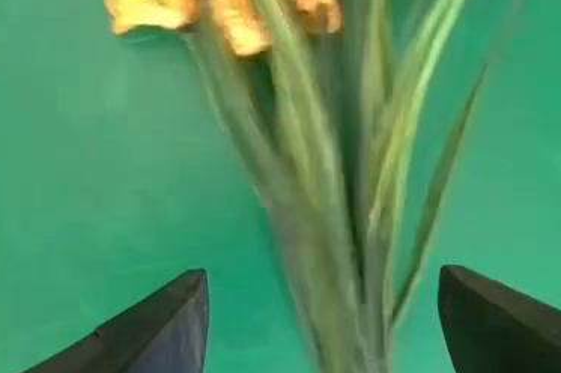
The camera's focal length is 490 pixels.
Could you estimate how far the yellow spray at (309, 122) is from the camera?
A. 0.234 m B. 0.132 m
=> B. 0.132 m
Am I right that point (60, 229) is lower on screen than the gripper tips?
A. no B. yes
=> A. no
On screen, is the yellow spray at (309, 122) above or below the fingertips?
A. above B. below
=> A. above
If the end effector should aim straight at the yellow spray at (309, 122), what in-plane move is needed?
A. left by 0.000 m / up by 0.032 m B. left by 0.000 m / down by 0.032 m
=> A. left by 0.000 m / up by 0.032 m
